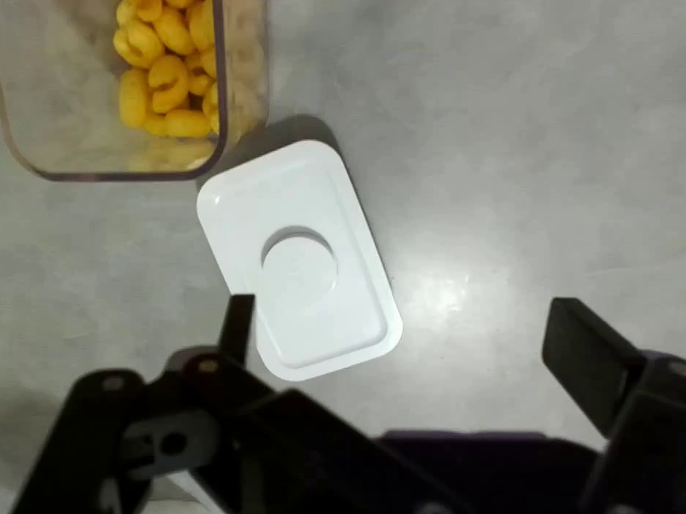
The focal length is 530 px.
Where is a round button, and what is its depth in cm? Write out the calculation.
Location: (298, 269)
Edges: (298, 232), (298, 311)
Span in the image = 311 - 232 = 79 px
Actual span ≈ 6.0 cm
Distance = focal length · actual span / span in the image = 530 · 6.0 / 79 = 40.3 cm
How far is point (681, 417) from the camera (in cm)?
9.2
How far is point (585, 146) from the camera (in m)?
0.361
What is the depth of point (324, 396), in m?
0.437
